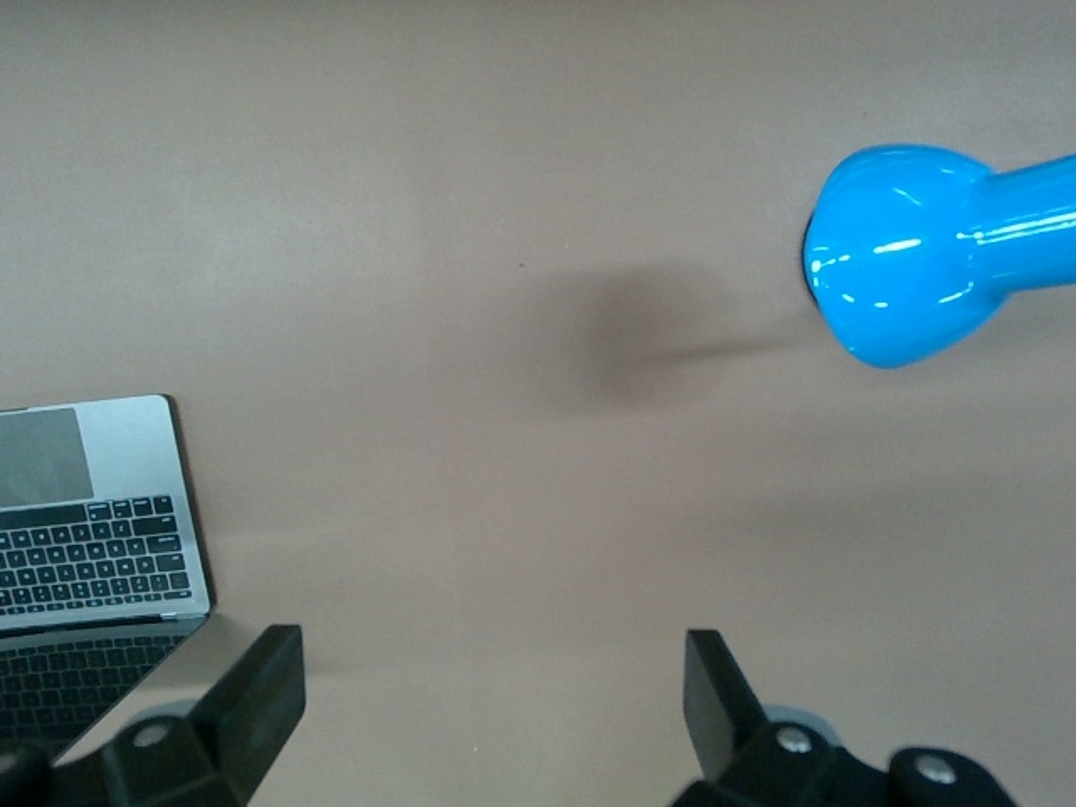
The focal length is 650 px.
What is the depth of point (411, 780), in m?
0.642
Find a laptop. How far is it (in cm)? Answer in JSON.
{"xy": [106, 587], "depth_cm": 60.7}
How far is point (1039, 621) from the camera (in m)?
0.603
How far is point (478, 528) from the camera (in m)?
0.599
